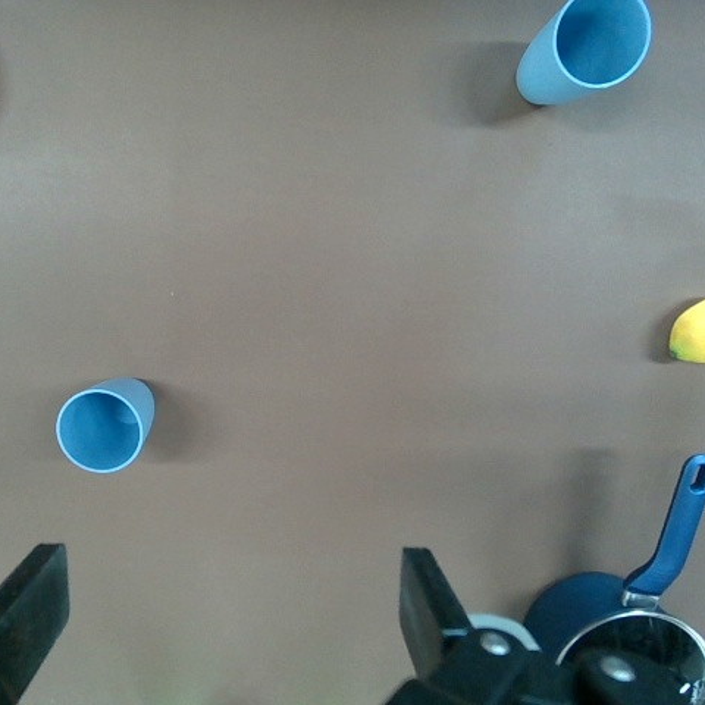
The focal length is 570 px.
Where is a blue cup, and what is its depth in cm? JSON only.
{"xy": [105, 422], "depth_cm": 58.4}
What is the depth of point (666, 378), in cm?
61.1
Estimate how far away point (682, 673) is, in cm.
59.0
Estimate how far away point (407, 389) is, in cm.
61.4
